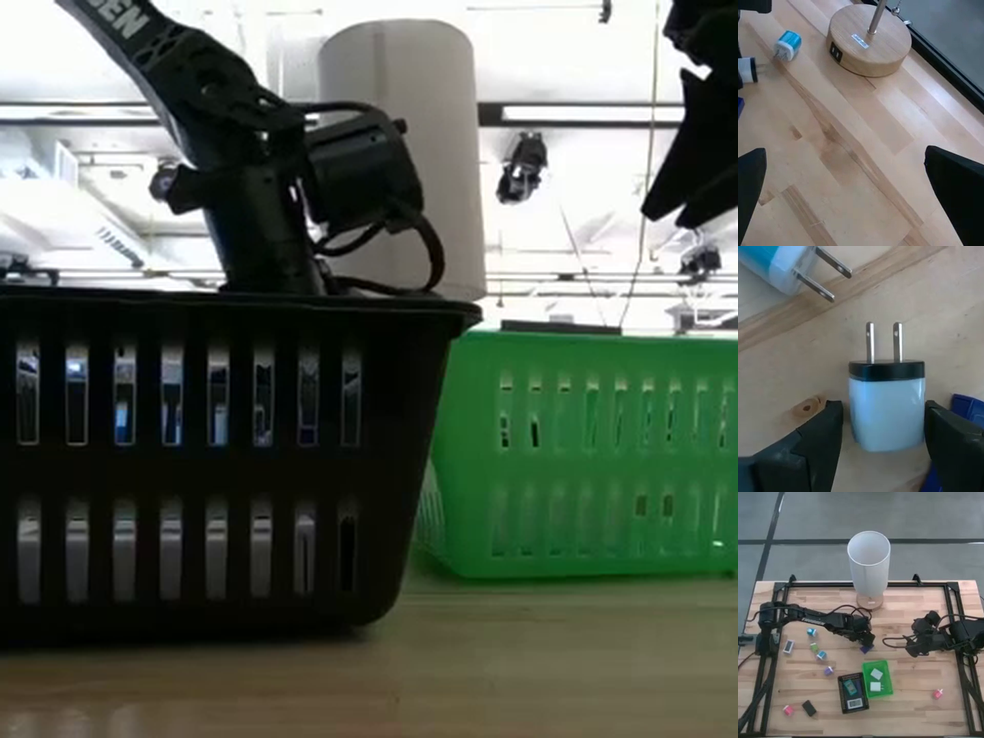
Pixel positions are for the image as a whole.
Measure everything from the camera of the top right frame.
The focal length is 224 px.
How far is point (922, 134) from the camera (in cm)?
33.0
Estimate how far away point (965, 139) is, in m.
0.34
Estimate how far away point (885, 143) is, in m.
0.31
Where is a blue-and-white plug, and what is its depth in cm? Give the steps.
Pixel: (788, 46)
Edge pixels: (783, 59), (792, 31)
Apparent size = √((792 − 783)² + (59 − 31)²) = 29 px
Actual size ≈ 4.5 cm
Distance from the camera = focal length × actual size ÷ apparent size = 224 × 4.5 ÷ 29 = 34.8 cm
